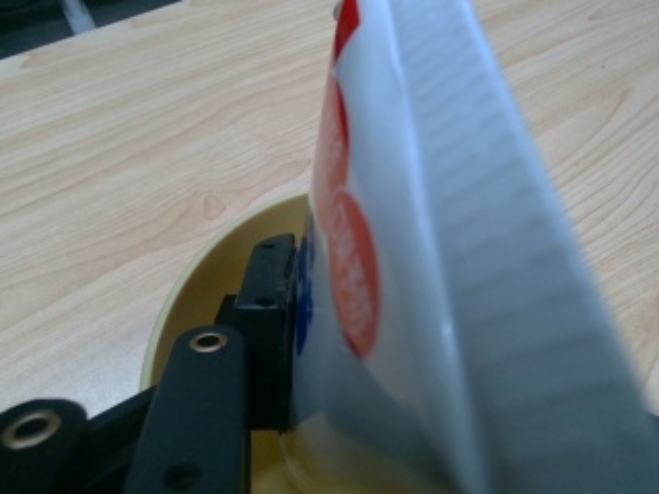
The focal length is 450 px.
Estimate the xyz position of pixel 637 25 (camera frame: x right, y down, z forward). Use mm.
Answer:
(215, -155, 322)

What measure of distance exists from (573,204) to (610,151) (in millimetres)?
50

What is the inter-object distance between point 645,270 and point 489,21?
0.201m

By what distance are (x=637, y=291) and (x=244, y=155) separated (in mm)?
203

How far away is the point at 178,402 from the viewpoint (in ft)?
0.194

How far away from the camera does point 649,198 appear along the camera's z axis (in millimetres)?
241

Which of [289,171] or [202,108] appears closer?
[289,171]

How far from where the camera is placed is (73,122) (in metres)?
0.249

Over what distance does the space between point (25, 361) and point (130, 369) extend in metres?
0.045

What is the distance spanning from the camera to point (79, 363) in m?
0.180

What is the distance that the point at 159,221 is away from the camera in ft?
0.714

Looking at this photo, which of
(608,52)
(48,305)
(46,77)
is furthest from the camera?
(608,52)

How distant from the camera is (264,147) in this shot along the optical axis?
0.247m

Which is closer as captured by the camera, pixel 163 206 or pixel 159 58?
pixel 163 206

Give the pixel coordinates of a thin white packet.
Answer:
(445, 268)

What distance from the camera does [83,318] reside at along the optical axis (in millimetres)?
190

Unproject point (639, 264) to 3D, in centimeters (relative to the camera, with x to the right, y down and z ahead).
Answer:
(14.8, 0.8, 22.0)

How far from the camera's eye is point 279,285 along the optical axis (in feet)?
0.292
